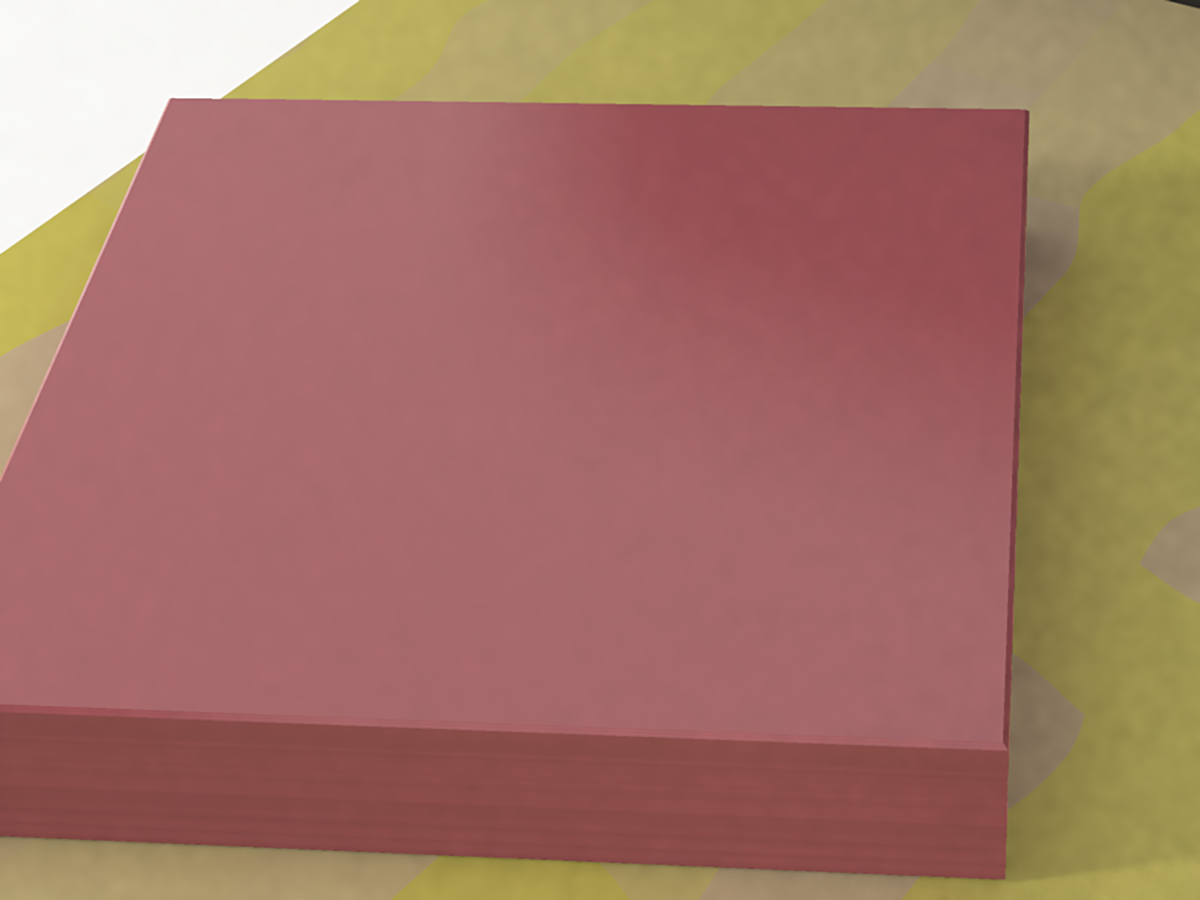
How far from the camera would you say the box located at column 532, row 490 is? Reply in plain English.

Maybe 51.1 cm.

what is distance of the point at column 927, row 491 to the camera
Reply in plain English.

The depth is 50.6 cm.

Between the point at column 170, row 736 and the point at column 453, row 88, which is nearer the lens? Reply in plain English.

The closer one is the point at column 170, row 736.

Length of the straight line joining the box located at column 532, row 490 and the point at column 209, row 227? Reply in plain English.

Estimated: 9.9 cm.

